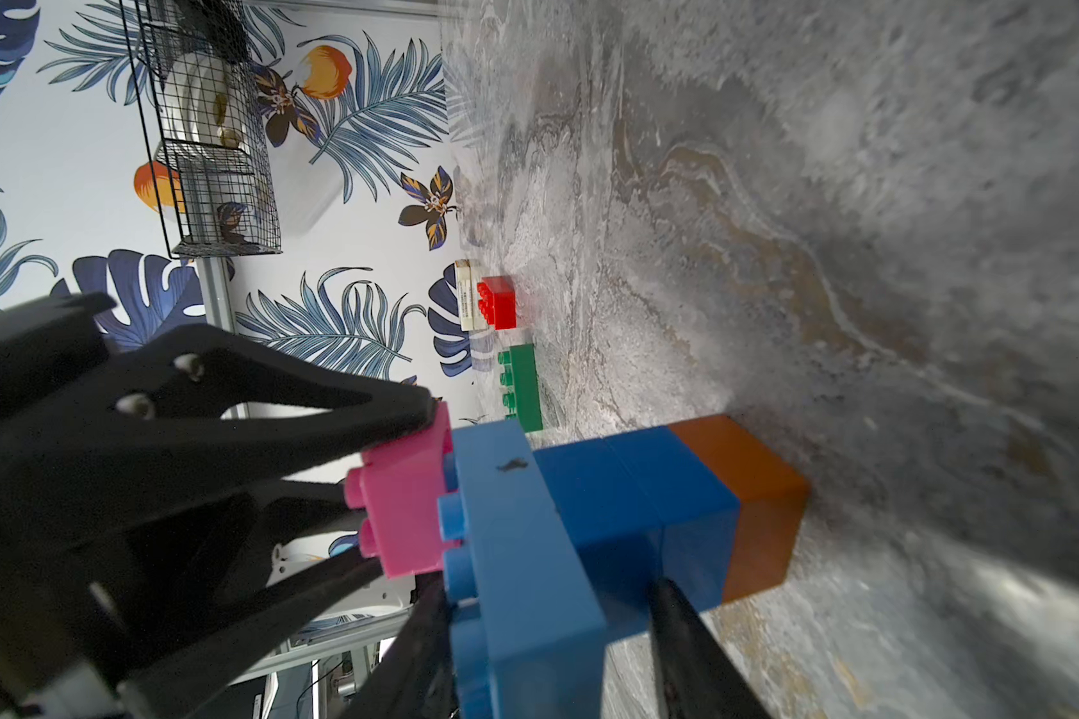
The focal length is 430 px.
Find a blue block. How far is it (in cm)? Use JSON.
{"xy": [531, 632], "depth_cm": 6.4}
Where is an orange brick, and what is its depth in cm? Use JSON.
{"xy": [770, 488], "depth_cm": 9.7}
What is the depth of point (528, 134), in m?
0.279
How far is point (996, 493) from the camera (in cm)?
6.6
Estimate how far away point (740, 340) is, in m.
0.116
